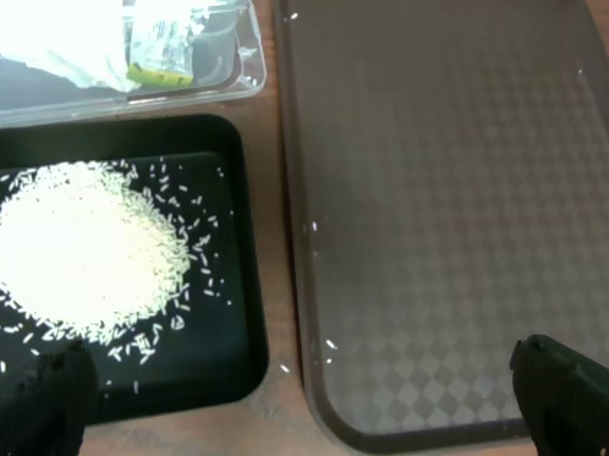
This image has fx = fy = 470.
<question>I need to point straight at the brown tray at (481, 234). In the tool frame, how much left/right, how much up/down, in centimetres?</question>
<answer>right by 13.9, then down by 11.2</answer>
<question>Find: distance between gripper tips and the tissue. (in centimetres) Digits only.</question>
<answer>35.3</answer>
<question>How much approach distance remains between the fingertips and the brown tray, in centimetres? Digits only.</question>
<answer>24.0</answer>
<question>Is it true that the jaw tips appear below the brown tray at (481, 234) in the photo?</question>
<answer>yes</answer>
